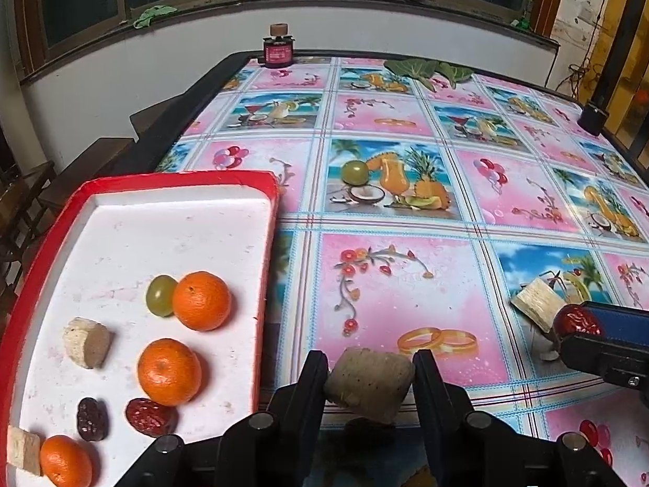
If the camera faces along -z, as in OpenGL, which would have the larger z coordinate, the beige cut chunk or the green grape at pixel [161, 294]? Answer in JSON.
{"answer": "the beige cut chunk"}

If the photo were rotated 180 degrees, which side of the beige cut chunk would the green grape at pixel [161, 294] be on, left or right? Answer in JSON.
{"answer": "right"}

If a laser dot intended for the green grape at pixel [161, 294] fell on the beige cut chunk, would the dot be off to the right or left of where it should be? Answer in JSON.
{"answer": "right"}

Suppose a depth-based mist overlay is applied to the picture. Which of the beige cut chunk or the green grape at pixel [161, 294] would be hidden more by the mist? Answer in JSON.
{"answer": "the green grape"}

